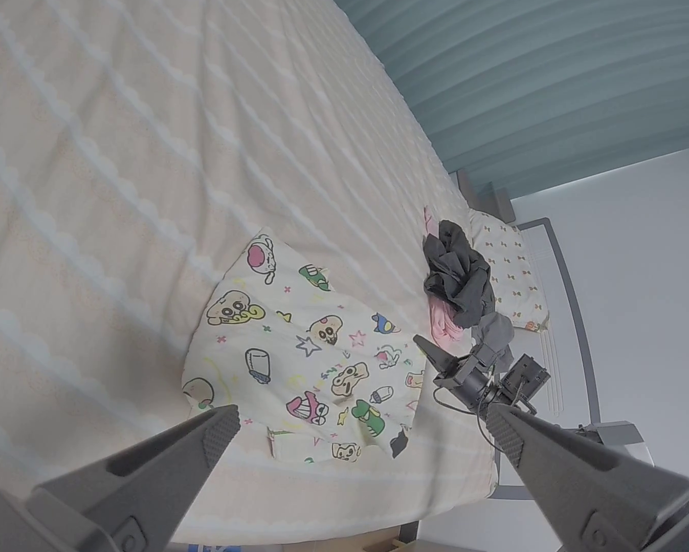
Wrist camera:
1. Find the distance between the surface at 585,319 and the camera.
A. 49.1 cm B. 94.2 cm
B. 94.2 cm
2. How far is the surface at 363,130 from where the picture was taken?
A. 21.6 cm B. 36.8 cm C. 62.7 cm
C. 62.7 cm
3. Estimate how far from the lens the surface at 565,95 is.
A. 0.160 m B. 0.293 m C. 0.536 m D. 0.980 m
D. 0.980 m
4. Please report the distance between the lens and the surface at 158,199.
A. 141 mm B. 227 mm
B. 227 mm
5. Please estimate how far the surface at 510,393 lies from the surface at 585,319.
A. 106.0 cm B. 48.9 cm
A. 106.0 cm
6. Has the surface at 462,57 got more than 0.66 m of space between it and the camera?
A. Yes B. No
A. Yes
